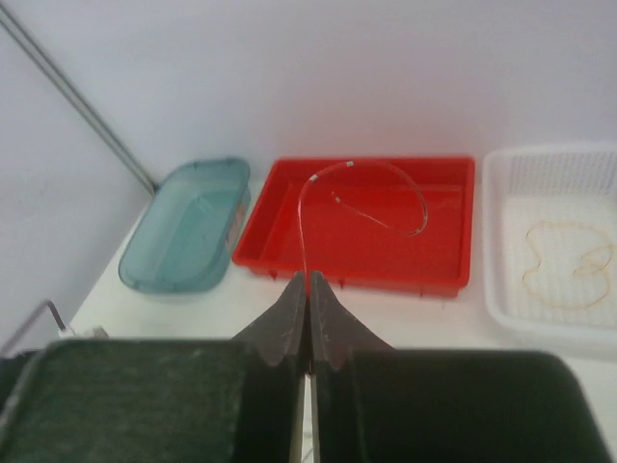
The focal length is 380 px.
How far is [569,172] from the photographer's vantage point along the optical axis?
26.71 inches

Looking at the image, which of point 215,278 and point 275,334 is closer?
point 275,334

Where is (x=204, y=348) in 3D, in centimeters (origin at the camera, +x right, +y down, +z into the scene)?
(-0.9, 1.0, 3.2)

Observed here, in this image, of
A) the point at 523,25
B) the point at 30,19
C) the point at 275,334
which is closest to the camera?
the point at 275,334

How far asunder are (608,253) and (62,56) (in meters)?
1.151

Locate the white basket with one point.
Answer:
[501,289]

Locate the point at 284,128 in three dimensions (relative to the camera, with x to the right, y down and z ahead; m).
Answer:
(-0.054, -0.230, 0.815)

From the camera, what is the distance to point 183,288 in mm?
738

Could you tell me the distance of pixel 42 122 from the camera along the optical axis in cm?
84.4

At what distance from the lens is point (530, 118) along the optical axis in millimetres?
643

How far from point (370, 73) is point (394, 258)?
0.341 meters

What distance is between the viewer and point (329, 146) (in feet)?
2.697

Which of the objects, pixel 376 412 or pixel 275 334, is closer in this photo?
pixel 376 412

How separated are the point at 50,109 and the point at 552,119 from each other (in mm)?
1046

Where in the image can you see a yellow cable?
[569,260]

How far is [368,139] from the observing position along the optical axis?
777 mm

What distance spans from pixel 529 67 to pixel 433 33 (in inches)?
6.27

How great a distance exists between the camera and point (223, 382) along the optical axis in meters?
0.030

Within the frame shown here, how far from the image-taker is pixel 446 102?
66.2 centimetres
